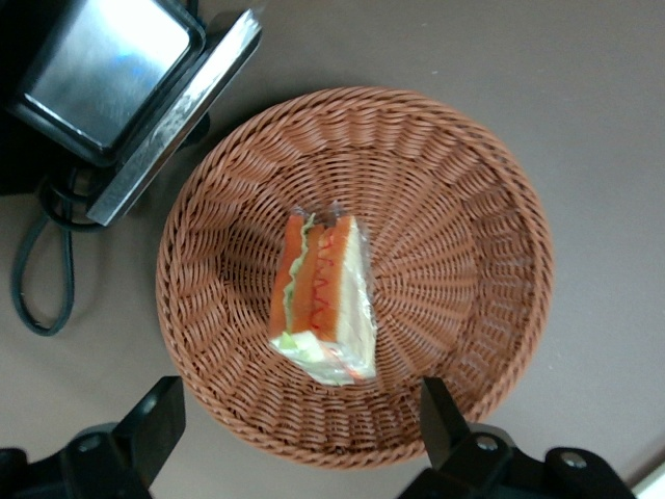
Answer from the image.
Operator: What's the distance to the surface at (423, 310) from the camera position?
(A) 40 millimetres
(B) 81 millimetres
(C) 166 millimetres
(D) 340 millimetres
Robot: (D) 340 millimetres
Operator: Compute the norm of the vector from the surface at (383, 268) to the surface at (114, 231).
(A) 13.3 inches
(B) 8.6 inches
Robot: (B) 8.6 inches
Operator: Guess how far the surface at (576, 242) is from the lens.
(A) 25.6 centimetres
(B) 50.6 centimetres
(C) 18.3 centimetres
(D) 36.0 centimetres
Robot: (D) 36.0 centimetres
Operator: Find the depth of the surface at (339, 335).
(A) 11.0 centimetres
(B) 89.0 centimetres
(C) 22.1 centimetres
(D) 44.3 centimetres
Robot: (C) 22.1 centimetres
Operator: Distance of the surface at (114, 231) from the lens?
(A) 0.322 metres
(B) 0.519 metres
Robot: (A) 0.322 metres
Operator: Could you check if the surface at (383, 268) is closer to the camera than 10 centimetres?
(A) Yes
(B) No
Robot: (B) No
